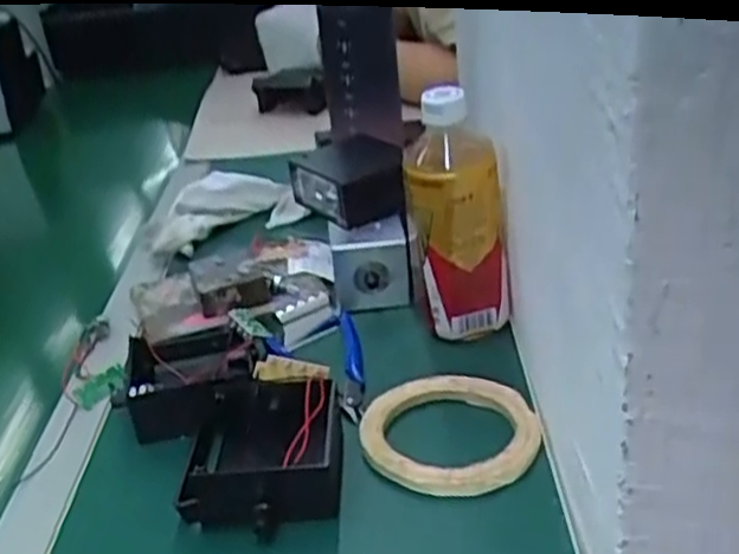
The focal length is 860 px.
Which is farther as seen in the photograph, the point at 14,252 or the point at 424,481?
the point at 14,252

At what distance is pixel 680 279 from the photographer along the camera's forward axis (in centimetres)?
32.1

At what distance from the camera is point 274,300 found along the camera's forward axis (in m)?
0.72

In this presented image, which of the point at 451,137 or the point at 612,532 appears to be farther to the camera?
the point at 451,137

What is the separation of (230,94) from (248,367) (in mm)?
752

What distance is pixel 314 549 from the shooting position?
0.51 m

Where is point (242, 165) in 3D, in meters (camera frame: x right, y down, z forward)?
(-0.150, -0.132, 1.014)

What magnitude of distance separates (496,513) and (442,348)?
17.5 cm

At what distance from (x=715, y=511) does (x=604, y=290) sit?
11.8 cm

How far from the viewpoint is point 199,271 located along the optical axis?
732mm

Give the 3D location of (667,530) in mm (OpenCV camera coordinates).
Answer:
(133, 113, 384)

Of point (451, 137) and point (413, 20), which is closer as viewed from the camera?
point (451, 137)

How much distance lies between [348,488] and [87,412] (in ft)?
0.68

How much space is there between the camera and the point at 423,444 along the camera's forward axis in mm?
564

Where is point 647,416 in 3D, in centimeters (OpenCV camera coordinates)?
(11.4, 5.7, 35.2)

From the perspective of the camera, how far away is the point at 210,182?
89.5cm

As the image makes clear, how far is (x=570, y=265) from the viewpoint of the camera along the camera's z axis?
1.346 feet

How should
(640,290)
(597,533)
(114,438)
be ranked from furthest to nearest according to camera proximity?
(114,438) → (597,533) → (640,290)

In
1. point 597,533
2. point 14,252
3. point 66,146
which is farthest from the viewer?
point 66,146

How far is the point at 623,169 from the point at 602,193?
23 mm

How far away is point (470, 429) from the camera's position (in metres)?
0.57

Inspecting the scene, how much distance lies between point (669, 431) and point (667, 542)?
0.211ft

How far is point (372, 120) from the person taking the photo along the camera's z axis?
879 millimetres
